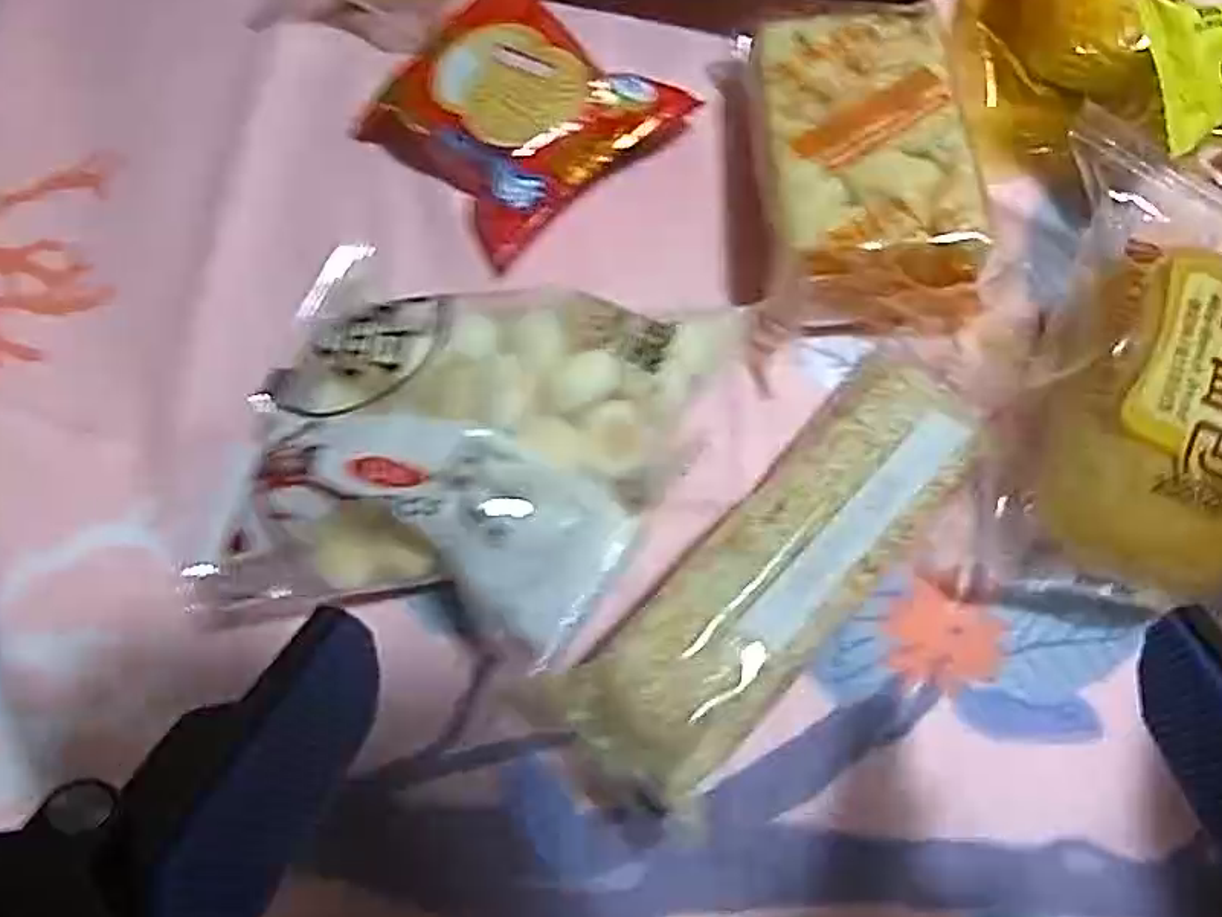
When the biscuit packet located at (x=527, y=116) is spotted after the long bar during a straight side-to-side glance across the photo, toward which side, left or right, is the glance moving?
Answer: left
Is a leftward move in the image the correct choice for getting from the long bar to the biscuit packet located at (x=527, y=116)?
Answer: yes
